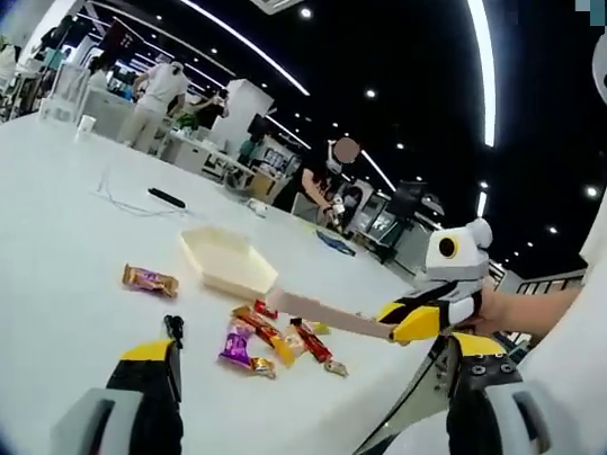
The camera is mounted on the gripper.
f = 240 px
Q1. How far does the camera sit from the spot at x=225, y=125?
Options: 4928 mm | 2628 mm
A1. 4928 mm

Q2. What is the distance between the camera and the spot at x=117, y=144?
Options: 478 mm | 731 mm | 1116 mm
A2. 731 mm

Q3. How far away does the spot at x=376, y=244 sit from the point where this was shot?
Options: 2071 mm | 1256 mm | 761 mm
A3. 2071 mm

